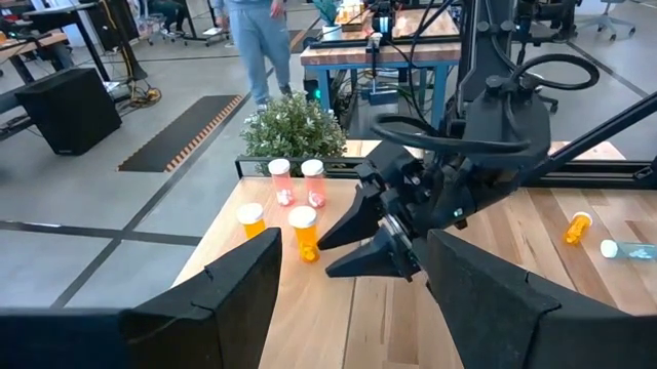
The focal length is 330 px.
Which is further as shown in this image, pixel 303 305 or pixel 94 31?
pixel 94 31

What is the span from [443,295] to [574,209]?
0.65 m

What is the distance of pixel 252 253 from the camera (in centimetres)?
8.3

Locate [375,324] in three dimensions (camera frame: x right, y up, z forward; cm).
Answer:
(6.2, -18.9, 45.7)

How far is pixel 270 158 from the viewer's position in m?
0.53

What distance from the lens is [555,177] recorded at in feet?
2.11

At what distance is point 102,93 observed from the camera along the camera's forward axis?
2.88 metres

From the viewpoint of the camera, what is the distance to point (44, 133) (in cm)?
263.5

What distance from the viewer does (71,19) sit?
121.16 inches

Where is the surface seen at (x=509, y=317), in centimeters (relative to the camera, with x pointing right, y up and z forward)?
(3.7, -2.7, 6.8)

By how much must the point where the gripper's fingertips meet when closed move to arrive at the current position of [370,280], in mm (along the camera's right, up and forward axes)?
(51, -126, 406)

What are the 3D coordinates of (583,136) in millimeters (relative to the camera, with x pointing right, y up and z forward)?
(453, 90, 588)

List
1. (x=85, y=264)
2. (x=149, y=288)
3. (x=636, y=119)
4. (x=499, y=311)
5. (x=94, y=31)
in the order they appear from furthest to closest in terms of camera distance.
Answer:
1. (x=94, y=31)
2. (x=85, y=264)
3. (x=149, y=288)
4. (x=636, y=119)
5. (x=499, y=311)

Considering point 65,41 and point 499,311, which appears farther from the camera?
point 65,41

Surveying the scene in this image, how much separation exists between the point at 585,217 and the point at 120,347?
2.195ft

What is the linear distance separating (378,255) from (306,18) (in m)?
5.84

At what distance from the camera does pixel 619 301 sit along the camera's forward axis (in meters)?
0.45

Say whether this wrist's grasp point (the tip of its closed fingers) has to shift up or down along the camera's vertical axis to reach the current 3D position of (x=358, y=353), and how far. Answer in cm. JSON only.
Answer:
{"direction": "down", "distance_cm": 19.5}

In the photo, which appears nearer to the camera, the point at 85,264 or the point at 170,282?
the point at 170,282

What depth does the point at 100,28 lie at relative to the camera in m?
3.48

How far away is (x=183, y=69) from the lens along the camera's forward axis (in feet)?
14.38

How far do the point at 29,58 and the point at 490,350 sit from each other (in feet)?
14.13

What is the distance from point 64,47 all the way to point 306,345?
12.451 feet

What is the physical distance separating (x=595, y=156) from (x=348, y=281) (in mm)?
678

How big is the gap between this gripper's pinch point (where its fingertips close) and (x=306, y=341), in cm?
21.9

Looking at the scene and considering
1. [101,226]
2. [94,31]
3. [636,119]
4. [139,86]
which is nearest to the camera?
[636,119]

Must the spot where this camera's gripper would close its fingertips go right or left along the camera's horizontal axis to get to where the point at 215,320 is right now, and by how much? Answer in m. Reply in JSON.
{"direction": "left", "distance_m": 0.029}
